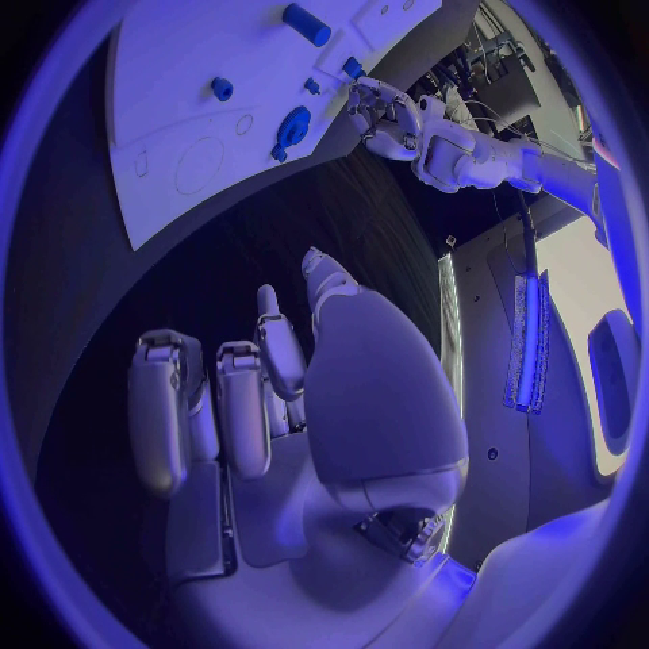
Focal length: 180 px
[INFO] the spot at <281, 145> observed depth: 22.7 cm
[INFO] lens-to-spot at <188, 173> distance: 13.8 cm
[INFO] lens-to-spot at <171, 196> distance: 13.8 cm
